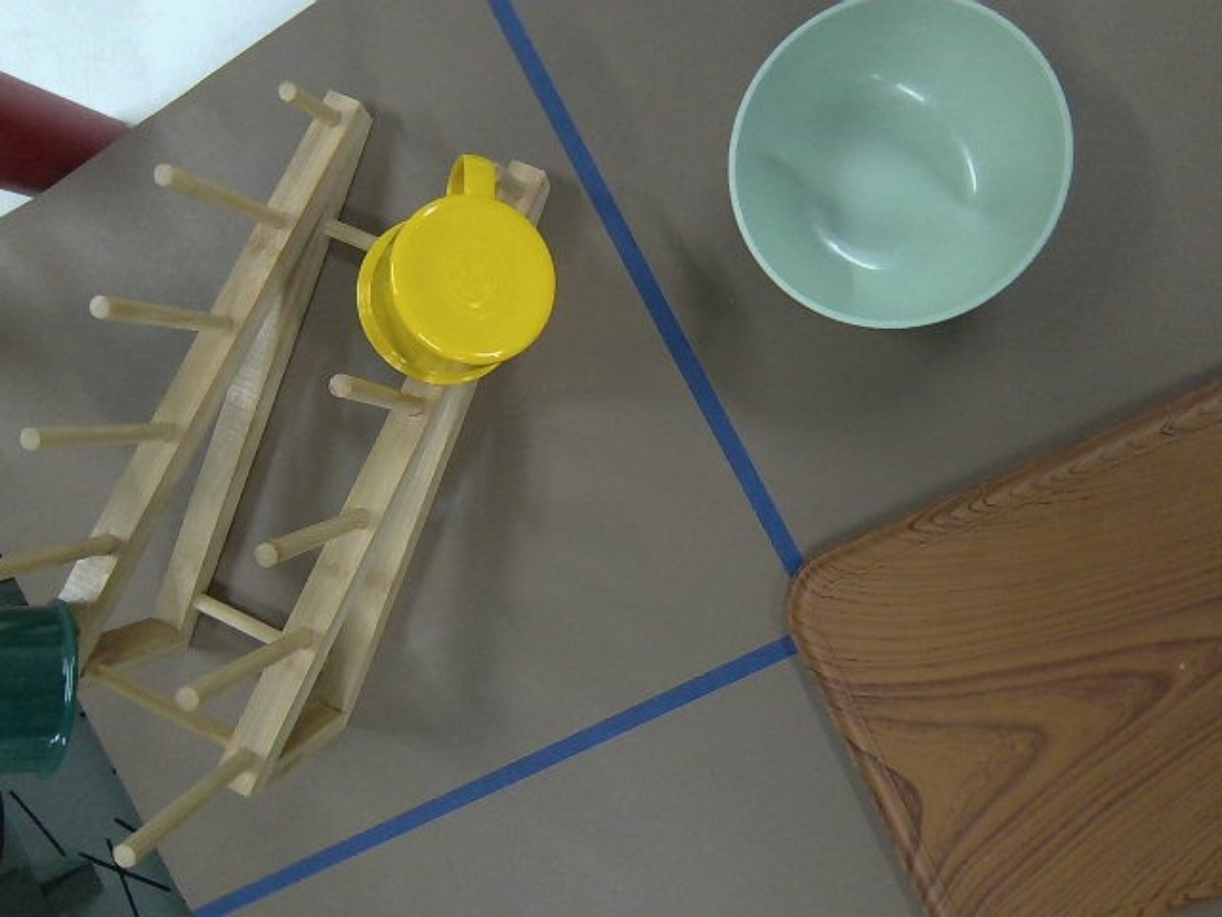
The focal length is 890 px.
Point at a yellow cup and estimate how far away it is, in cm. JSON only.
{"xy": [455, 287], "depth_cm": 34.8}
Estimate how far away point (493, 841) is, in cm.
47.8
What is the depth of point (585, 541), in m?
0.458
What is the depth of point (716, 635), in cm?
44.8
